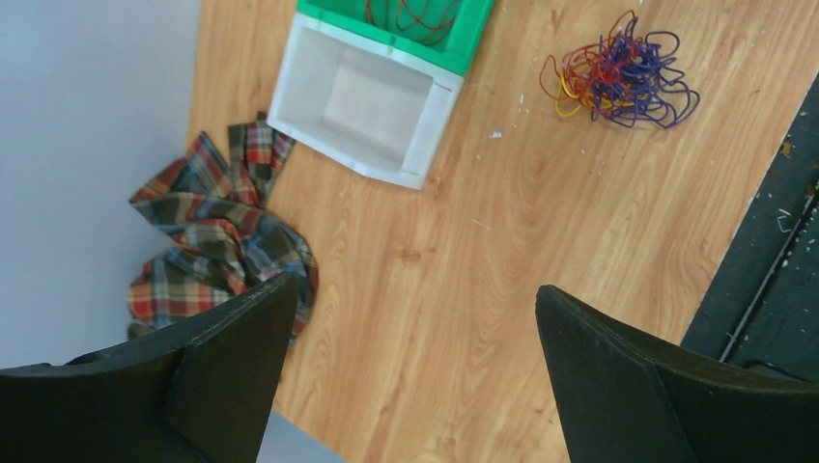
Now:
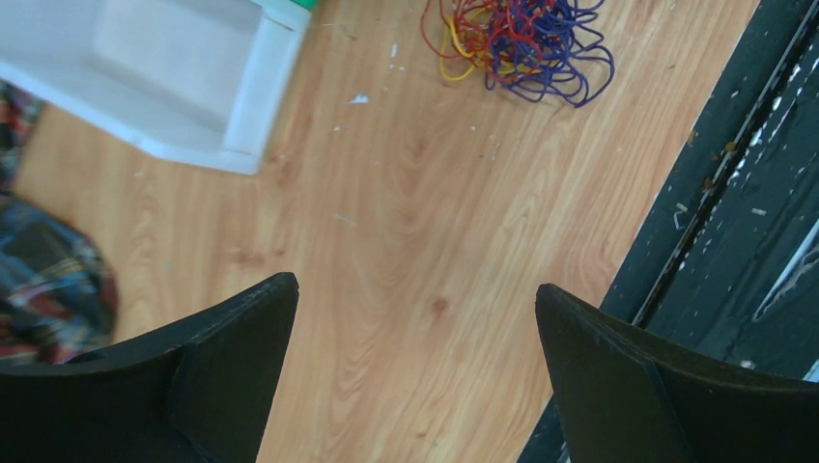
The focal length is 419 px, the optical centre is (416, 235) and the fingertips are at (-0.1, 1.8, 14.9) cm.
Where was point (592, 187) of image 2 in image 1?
[688, 194]
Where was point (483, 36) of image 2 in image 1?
[585, 83]
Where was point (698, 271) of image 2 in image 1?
[804, 269]
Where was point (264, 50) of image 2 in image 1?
[432, 104]
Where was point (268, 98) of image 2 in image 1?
[433, 136]
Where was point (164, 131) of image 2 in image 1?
[367, 159]
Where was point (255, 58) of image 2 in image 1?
[426, 109]
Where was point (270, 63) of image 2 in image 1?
[436, 112]
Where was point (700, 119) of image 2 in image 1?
[792, 132]
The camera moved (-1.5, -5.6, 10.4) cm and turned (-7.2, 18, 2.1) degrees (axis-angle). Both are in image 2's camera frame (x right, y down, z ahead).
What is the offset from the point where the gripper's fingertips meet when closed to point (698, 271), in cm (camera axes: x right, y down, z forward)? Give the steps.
Same point in image 1: (804, 269)
Lens distortion: small
Corrected for the turn = (804, 269) rotated by (7.2, -18, -2.1) degrees = (609, 205)
Shift in x = 609 - 698 = -89 px
Pixels from centre = 609 - 416 = 193 px
Depth = (focal length · move right - pixels from centre · move ahead) / shift = (419 · (-1.5) - 193 · 10.4) / (-89) = (-628.5 - 2007.2) / (-89) = -2635.7 / (-89) = 29.6 cm
Right of the camera ≈ 20.2 cm
Down from the camera ≈ 2.6 cm
Offset = (right, down, depth) - fingertips = (20.2, 2.6, 29.6) - (-0.1, 1.8, 14.9) = (20.3, 0.8, 14.7) cm
Between the fingers? no
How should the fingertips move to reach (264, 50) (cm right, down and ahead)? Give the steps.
Same point in image 1: (432, 104)
Lens distortion: small, but the point shifts too little to triangulate reliably
Estimated depth ≈ 26.8 cm
Right of the camera ≈ -9.9 cm
Down from the camera ≈ -12.0 cm
Offset = (right, down, depth) - fingertips = (-9.9, -12.0, 26.8) - (-0.1, 1.8, 14.9) = (-9.8, -13.8, 11.9) cm
Between the fingers? no
